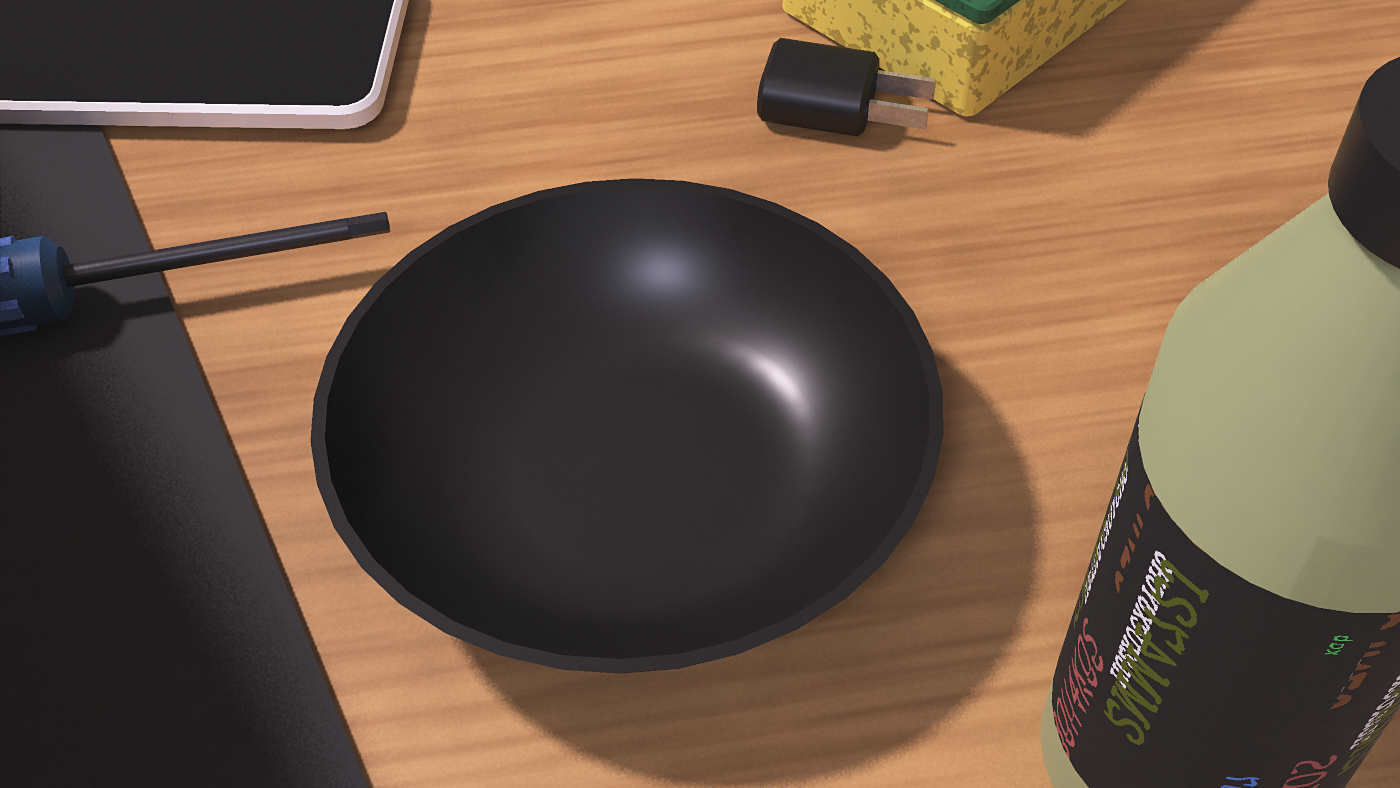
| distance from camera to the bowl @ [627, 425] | 14.7 inches |
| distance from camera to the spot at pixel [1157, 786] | 11.2 inches |
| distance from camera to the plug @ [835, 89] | 17.0 inches |
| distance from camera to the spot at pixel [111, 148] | 17.4 inches |
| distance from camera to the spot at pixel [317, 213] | 16.7 inches |
